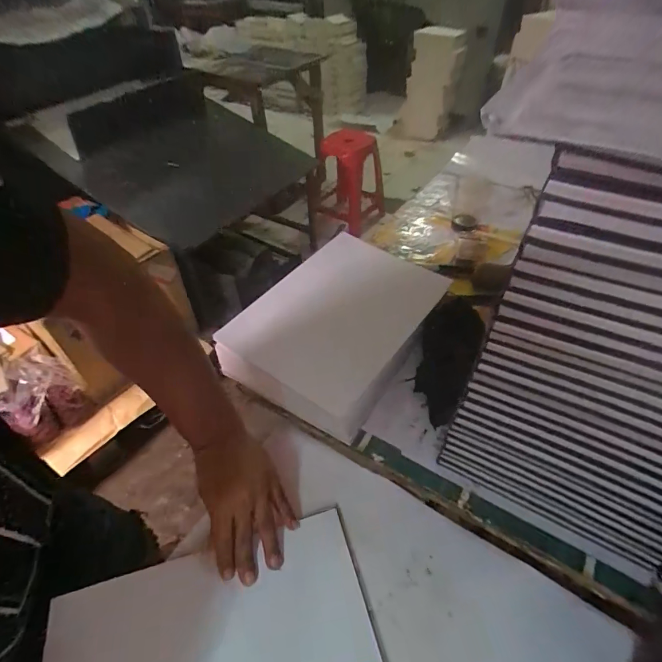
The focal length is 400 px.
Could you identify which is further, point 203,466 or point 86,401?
point 86,401

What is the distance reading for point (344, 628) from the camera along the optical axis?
0.473 meters

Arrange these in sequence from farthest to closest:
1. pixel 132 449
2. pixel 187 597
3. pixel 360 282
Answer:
pixel 132 449 → pixel 360 282 → pixel 187 597

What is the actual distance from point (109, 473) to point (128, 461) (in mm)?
62

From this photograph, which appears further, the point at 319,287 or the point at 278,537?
the point at 319,287

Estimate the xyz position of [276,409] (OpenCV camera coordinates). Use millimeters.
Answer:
(-69, 99, 507)

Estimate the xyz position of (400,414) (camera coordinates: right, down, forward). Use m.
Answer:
(0.086, 0.103, 0.495)

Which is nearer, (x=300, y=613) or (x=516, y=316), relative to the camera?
(x=516, y=316)

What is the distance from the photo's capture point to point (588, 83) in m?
0.158

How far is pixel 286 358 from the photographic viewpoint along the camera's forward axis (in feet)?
1.715

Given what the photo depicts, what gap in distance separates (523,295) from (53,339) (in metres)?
1.349

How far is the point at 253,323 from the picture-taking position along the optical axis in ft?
1.727

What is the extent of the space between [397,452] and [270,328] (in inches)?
8.84

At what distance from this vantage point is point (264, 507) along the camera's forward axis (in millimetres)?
422

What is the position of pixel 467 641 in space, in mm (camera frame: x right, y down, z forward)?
(126, 288, 370)

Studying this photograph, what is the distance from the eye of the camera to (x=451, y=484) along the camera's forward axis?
437 millimetres

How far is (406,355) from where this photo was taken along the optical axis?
1.797 ft

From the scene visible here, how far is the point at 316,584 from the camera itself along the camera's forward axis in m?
0.497

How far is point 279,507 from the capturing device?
433 millimetres

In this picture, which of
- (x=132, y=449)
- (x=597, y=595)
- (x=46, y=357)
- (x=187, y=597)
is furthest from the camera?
(x=132, y=449)

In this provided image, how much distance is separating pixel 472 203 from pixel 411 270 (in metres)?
0.322

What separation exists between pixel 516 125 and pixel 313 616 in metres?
0.542

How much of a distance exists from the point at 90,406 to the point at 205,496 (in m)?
1.115
